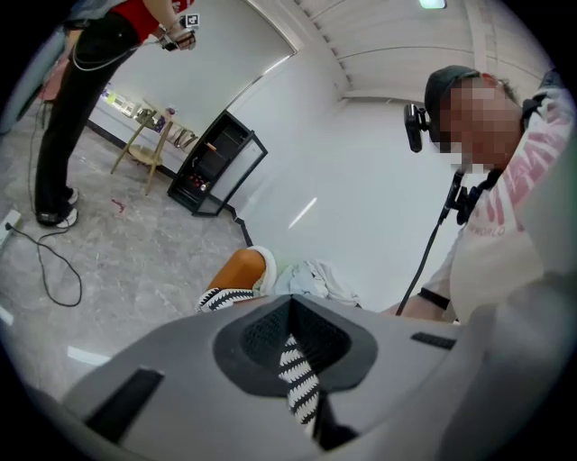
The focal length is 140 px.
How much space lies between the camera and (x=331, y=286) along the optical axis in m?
0.705

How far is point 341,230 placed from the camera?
3.400 feet

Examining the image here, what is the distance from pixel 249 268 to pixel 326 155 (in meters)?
1.529

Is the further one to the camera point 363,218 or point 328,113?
point 328,113

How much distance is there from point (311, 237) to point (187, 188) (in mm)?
1371

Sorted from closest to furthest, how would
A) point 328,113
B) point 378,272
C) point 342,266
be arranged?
point 378,272 < point 342,266 < point 328,113

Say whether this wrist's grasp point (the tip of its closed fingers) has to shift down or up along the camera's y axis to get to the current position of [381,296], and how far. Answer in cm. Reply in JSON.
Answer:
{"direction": "down", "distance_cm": 36.1}

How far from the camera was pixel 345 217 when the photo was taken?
1056 mm

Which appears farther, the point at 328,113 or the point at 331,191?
the point at 328,113

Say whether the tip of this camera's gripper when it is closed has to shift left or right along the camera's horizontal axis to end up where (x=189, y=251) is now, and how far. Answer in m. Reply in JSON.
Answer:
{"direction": "left", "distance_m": 0.782}

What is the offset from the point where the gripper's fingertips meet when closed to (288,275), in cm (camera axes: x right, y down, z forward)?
(-1.3, 15.2, 48.5)

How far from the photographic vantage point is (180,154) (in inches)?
51.34

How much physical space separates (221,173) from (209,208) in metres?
0.478

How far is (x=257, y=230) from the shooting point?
1688mm

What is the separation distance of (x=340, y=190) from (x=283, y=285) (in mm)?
1000

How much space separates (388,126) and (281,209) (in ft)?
5.093

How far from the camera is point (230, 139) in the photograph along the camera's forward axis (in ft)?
3.935

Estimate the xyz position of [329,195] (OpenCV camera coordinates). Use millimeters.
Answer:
(380, -321, 1234)

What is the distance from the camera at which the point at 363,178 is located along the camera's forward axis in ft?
3.524

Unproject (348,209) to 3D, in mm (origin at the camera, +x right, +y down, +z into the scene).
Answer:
(491, -169, 1069)

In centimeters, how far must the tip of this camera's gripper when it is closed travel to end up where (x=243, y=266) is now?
46.3

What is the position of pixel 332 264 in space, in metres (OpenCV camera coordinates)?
(0.272, 0.220, 0.826)

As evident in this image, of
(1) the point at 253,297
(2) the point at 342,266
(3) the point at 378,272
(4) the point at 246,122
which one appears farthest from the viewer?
(4) the point at 246,122

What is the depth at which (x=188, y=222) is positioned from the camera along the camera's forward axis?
113.6 cm

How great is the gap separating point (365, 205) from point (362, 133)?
3.233ft

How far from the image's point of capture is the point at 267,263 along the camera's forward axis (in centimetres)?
56.9

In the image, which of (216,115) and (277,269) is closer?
(277,269)
